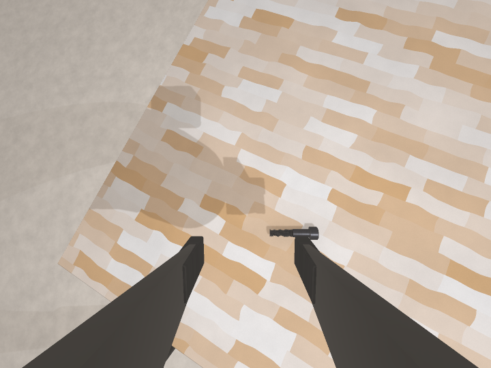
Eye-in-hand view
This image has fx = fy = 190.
Prompt: Tell me which is closer to the gripper: the spot at 287,57 or the bolt near 297,232.
Response: The bolt near 297,232.

Prompt: my fingertips and the spot at 203,344: how far apart? A rough figure will do.
Response: Roughly 14 centimeters.

Prompt: Euclidean distance, fingertips → the spot at 106,220? A rough figure will do.
Response: Roughly 20 centimeters.

